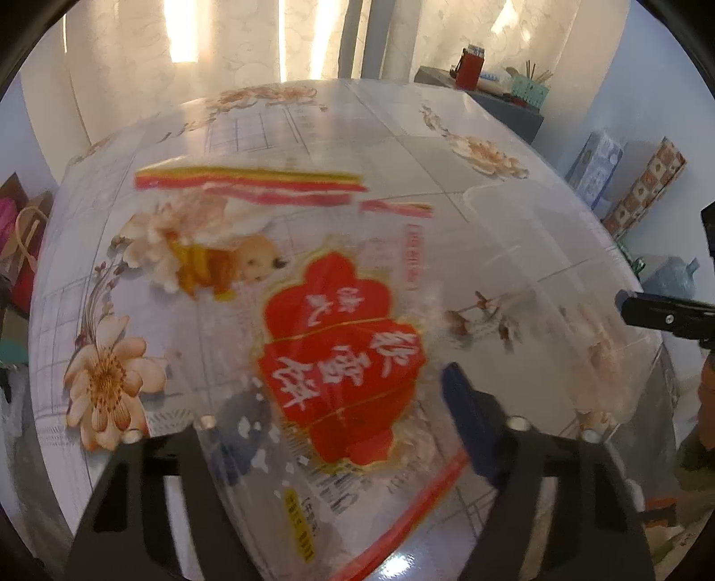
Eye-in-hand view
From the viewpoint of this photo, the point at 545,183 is 25.1 centimetres away.
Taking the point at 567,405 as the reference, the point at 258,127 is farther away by 10.5 centimetres.
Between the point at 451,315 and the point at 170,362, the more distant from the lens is the point at 451,315.
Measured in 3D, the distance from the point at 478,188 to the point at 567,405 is 18.8 centimetres.
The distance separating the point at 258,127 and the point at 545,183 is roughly 33.0 centimetres.
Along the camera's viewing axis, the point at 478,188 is 21.3 centimetres out.
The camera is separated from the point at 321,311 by 13.7 centimetres.
